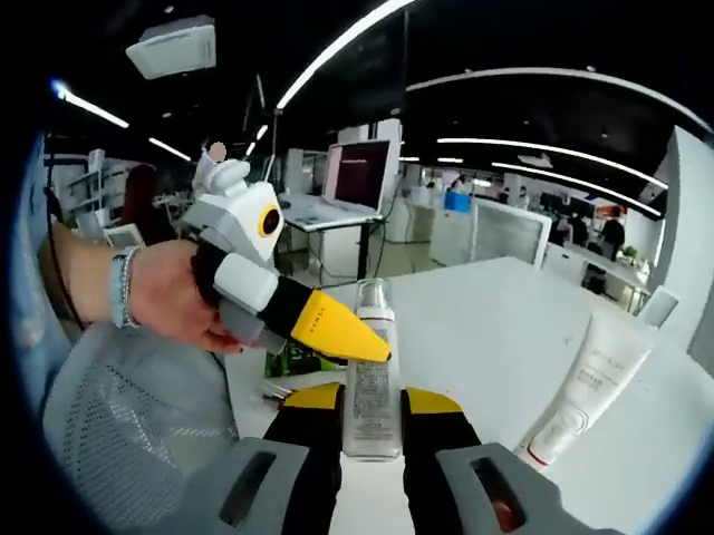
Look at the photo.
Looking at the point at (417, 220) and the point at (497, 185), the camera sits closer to the point at (417, 220).
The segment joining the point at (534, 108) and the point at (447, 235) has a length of 2.7 m.
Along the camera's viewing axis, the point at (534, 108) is 2.3 m out.
